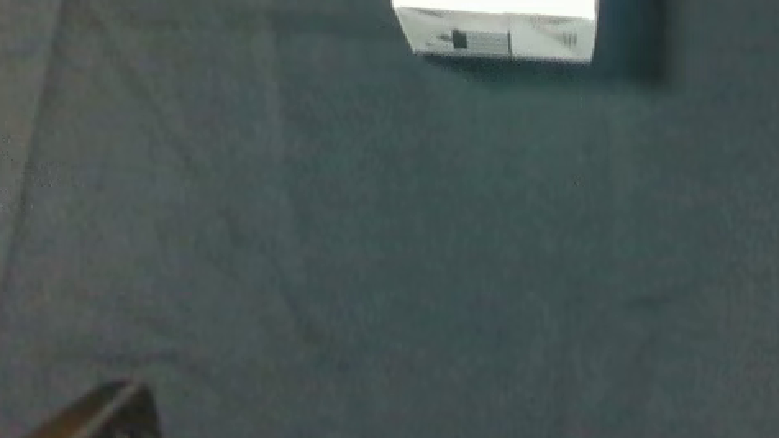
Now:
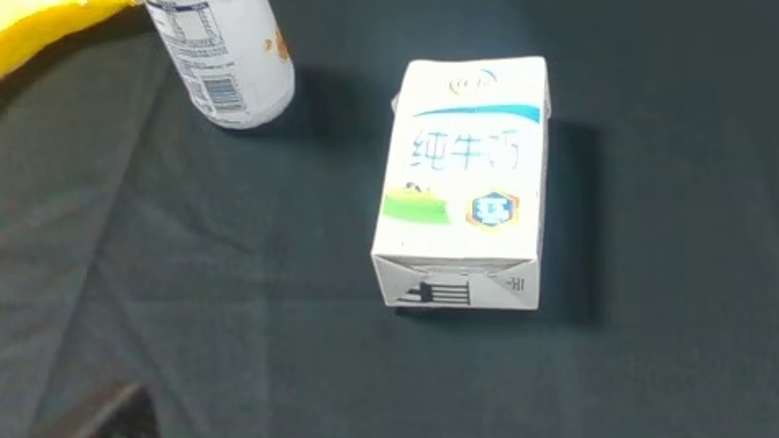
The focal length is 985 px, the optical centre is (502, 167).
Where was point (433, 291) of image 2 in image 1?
[468, 38]
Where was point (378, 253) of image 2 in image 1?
[400, 4]
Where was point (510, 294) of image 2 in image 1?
[560, 46]
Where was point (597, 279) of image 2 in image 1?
[665, 23]
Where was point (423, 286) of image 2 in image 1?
[456, 32]
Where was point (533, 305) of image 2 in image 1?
[587, 57]
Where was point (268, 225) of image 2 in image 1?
out of view
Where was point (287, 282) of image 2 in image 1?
[297, 12]
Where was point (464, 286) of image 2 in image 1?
[505, 34]
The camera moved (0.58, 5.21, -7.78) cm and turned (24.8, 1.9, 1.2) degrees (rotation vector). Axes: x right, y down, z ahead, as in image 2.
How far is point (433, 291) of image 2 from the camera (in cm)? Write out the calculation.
In image 1: (468, 38)
Lens distortion: small
Without the rotation = (468, 38) rotated by (-24.8, -1.9, -1.2) degrees = (435, 476)
Disparity in y = 476 - 291 = 185 px
Pixels from centre = 476 - 167 = 309 px
Depth = (focal length * move down - pixels from centre * move ahead) / disparity = (985 * 5.21 - 309 * (-7.78)) / 185 = (5131.85 - (-2404.02)) / 185 = 7535.87 / 185 = 40.7 cm
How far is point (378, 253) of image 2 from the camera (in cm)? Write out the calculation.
In image 1: (400, 4)
Lens distortion: small
Without the rotation = (400, 4) rotated by (-24.8, -1.9, -1.2) degrees = (365, 441)
Disparity in y = 441 - 253 = 188 px
Pixels from centre = 441 - 167 = 274 px
Depth = (focal length * move down - pixels from centre * move ahead) / disparity = (985 * 5.21 - 274 * (-7.78)) / 188 = (5131.85 - (-2131.72)) / 188 = 7263.57 / 188 = 38.6 cm
